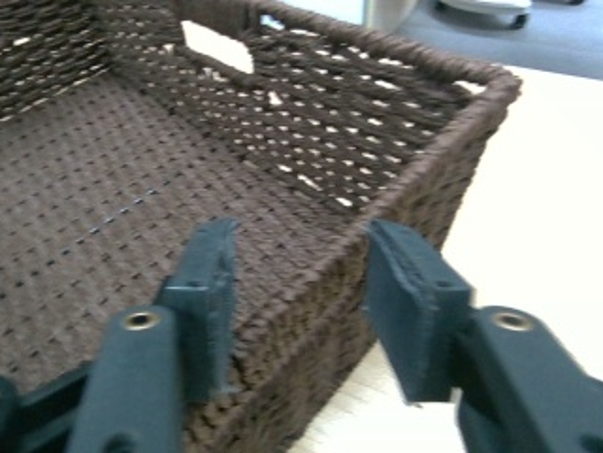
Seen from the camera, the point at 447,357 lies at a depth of seven centimetres.
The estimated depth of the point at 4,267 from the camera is twenty-five centimetres.
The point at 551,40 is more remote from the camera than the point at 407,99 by one hundred thirty-eight centimetres.
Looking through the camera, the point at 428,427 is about nineteen centimetres away.
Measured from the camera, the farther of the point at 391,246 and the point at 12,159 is the point at 12,159.
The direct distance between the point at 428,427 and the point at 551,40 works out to one hundred eighty-one centimetres.
